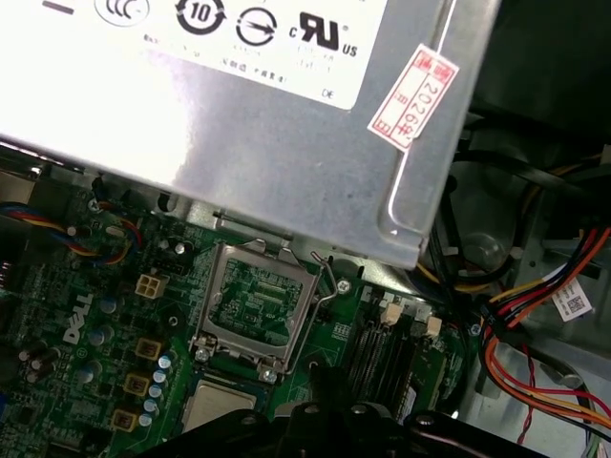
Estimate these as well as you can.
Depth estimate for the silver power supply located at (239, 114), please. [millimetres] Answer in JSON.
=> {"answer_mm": 54}
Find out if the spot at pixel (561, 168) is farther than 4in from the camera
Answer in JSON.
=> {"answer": true}
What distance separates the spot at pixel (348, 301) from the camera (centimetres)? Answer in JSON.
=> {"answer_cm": 19.5}
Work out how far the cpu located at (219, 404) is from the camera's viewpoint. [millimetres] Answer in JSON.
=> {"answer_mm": 185}
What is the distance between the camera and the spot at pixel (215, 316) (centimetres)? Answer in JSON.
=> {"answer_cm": 19.1}
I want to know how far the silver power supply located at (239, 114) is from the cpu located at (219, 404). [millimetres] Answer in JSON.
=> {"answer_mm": 169}
